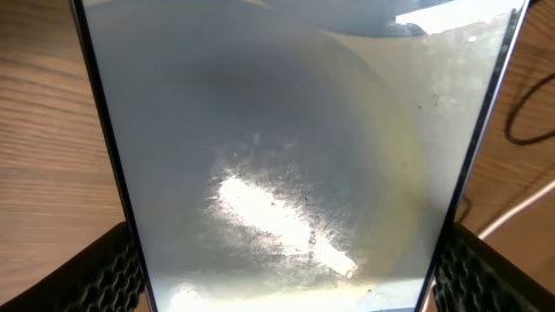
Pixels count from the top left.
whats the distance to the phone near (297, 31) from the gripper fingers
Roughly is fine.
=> About 0.06m from the phone near (297, 31).
